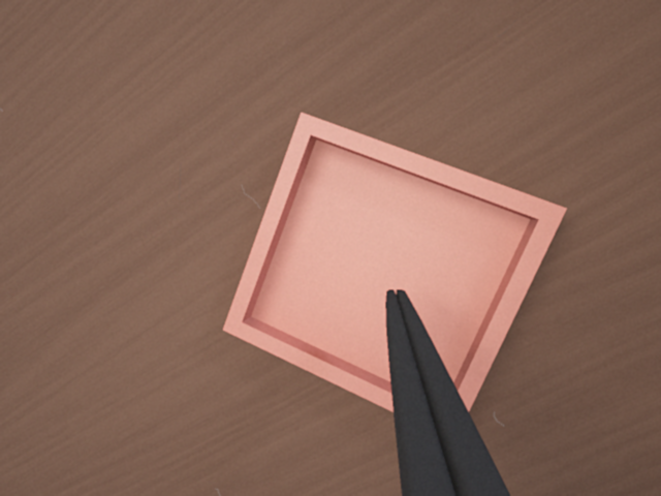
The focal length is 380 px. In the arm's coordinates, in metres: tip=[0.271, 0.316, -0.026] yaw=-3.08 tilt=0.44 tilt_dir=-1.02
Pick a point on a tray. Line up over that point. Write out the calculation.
Tray: pixel (381, 243)
Going straight down, the gripper lands at: (396, 283)
Error right in the picture ≈ -0.007 m
Error up in the picture ≈ 0.016 m
Picture right, in the arm's axes = (cos(yaw), sin(yaw)) = (cos(-3.08), sin(-3.08)) = (-0.998, -0.062)
Picture up, in the arm's axes = (-sin(yaw), cos(yaw)) = (0.062, -0.998)
Move = error right * picture right + error up * picture up = -0.007 * (-0.998, -0.062) + 0.016 * (0.062, -0.998) = (0.008, -0.016) m
Goal = tip + move = (0.271, 0.316) + (0.008, -0.016) = (0.279, 0.300) m
Distance to move = sqrt(0.008^2 + (-0.016)^2) = 0.018 m
Lined up to begin with (within 0.02 m)? 0.018 < 0.02, so yes
